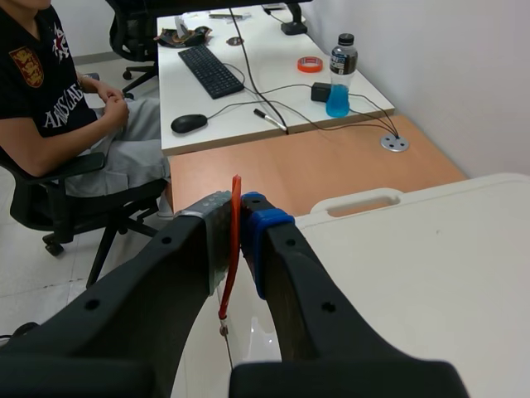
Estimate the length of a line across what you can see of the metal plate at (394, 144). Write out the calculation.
True size ≈ 7.3 cm
Opposite edges: (381, 138), (408, 147)
Size in the image = √((408 − 381)² + (147 − 138)²) = 28 px
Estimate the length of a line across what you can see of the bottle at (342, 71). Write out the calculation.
True size ≈ 22.3 cm
Opposite edges: (336, 117), (348, 33)
Size in the image = √((348 − 336)² + (117 − 33)²) = 85 px
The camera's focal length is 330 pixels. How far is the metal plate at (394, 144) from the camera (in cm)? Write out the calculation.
Depth = focal length × true size ÷ size in the image = 330 × 7.3 ÷ 28 = 86.0 cm
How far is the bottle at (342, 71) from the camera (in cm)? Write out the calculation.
Depth = focal length × true size ÷ size in the image = 330 × 22.3 ÷ 85 = 86.6 cm
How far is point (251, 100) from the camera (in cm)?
102.3
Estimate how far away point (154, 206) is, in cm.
140.0
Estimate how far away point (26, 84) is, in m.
0.870
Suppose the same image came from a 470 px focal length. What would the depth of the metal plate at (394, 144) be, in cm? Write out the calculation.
Depth = focal length × true size ÷ size in the image = 470 × 7.3 ÷ 28 = 122.5 cm
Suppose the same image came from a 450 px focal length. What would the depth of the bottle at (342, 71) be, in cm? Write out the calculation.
Depth = focal length × true size ÷ size in the image = 450 × 22.3 ÷ 85 = 118.1 cm
